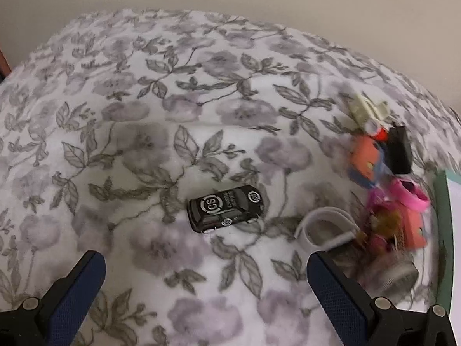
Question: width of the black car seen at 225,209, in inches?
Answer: 1.3 in

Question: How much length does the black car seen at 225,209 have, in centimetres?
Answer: 7.3 cm

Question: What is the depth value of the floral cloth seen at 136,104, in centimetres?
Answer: 30.4 cm

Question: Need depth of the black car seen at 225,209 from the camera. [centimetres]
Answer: 20.7 cm

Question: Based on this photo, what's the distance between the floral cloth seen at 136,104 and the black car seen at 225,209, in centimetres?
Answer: 19.7 cm

